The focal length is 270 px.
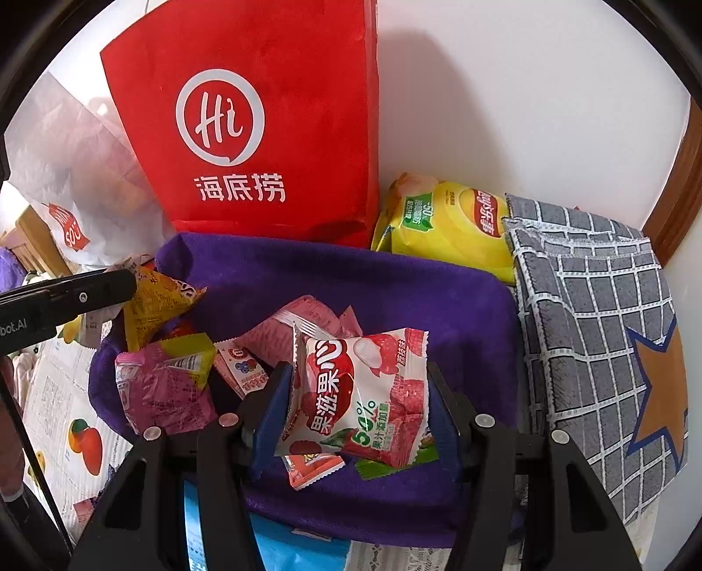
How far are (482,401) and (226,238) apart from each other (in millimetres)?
262

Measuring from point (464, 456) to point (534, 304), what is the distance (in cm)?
14.5

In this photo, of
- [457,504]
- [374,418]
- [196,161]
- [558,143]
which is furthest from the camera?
[558,143]

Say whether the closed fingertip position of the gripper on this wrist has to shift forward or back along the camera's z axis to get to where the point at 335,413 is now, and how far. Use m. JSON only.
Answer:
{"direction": "back", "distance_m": 0.031}

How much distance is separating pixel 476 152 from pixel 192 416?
35.8cm

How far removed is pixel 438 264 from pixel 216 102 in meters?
0.216

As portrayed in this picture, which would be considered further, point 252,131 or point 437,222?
point 437,222

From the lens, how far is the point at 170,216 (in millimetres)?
239

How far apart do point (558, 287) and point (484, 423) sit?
0.168 metres

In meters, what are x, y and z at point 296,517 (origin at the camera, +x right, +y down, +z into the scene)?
(-0.034, 0.125, 0.114)

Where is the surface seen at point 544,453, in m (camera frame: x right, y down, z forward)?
(0.059, 0.048, 0.059)

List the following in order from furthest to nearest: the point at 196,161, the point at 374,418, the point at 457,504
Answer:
the point at 196,161
the point at 457,504
the point at 374,418

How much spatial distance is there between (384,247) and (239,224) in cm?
13.9

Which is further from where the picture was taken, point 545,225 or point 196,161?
point 545,225

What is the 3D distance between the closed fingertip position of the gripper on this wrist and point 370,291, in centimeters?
11.3

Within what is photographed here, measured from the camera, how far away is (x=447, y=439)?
0.251 ft

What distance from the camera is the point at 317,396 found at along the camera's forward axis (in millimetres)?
101

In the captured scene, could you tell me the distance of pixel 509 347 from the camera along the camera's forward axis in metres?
0.170

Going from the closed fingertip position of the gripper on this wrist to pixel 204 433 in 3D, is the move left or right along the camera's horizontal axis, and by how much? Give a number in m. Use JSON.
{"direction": "left", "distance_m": 0.047}

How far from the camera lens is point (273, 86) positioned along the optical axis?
12.4 centimetres

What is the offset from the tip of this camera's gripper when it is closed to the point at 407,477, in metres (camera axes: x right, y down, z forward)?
(0.033, 0.084, 0.021)

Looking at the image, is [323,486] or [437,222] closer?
[323,486]

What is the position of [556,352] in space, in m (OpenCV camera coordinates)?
(0.134, 0.036, 0.143)

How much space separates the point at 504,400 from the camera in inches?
5.86

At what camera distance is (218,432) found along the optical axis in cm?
6.7

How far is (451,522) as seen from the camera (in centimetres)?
12.2

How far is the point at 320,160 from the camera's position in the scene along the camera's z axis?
0.553ft
